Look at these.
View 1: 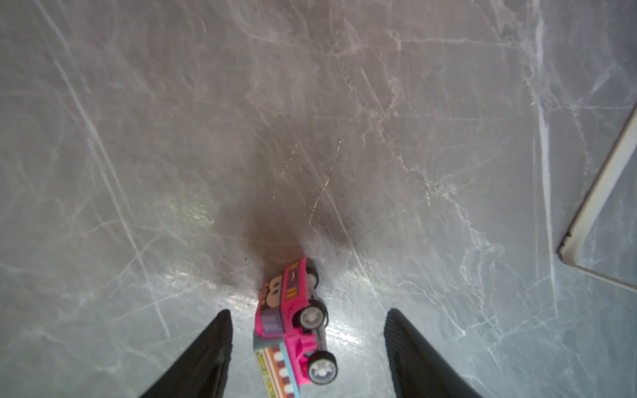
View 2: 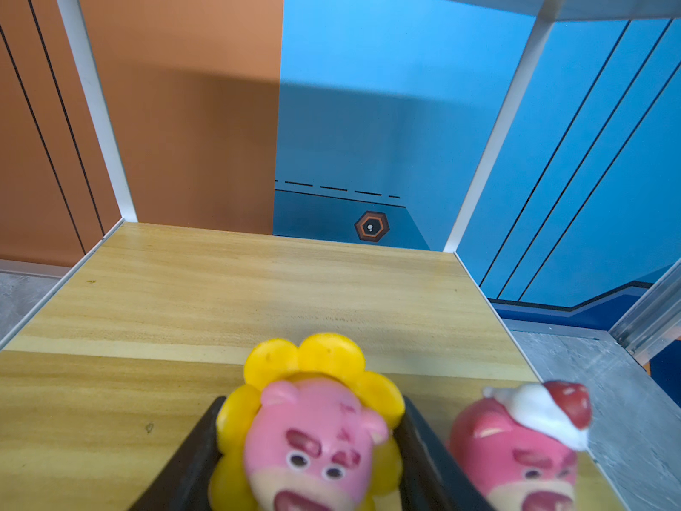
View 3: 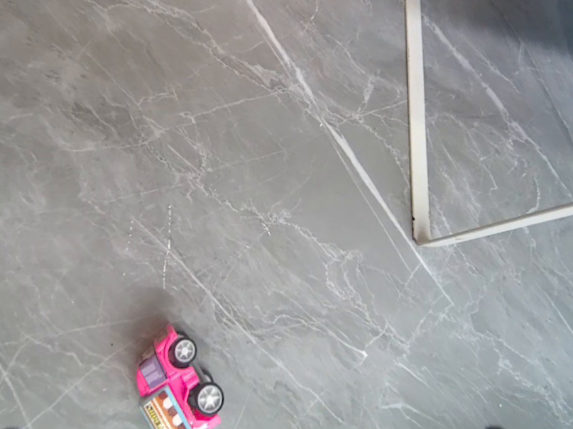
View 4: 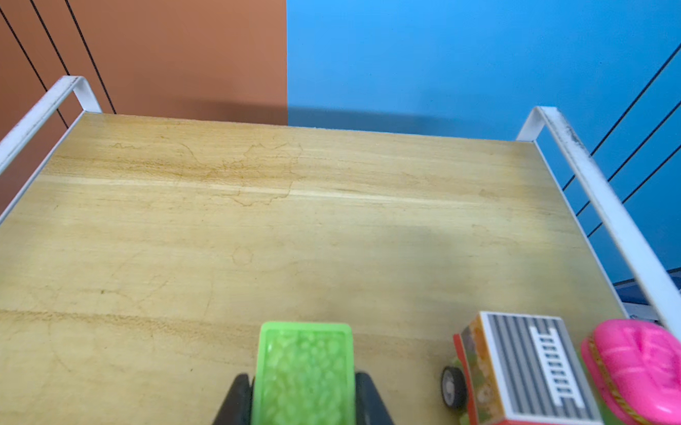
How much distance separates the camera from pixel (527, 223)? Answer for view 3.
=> 23.6 cm
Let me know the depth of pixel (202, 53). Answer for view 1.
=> 9.1 cm
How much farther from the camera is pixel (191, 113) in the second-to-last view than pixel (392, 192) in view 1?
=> 14.8 cm
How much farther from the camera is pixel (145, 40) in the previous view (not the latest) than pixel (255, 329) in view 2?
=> 9.2 cm
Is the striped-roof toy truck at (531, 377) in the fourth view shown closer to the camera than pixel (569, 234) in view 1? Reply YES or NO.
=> YES
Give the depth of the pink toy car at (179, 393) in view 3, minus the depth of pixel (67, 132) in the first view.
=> 12.8 cm
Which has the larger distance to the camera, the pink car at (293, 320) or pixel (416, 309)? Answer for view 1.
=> pixel (416, 309)
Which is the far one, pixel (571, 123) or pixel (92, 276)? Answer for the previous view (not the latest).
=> pixel (571, 123)
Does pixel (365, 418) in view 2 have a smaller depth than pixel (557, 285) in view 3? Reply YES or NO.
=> YES
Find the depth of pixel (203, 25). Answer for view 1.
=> 8.9 cm
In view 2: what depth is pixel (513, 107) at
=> 21.0 cm
